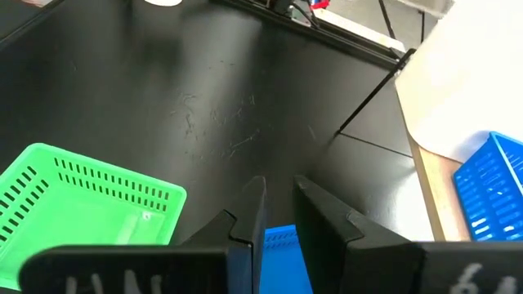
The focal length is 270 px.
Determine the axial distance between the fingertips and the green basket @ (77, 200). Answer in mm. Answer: 145
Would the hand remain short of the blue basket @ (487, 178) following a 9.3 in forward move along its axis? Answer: no
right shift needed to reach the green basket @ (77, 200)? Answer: no
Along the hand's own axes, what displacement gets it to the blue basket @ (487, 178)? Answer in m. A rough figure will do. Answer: 0.19 to the right, then 0.05 down, then 0.11 forward
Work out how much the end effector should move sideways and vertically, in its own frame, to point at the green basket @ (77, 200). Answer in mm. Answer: 204 to the left, then 94 down
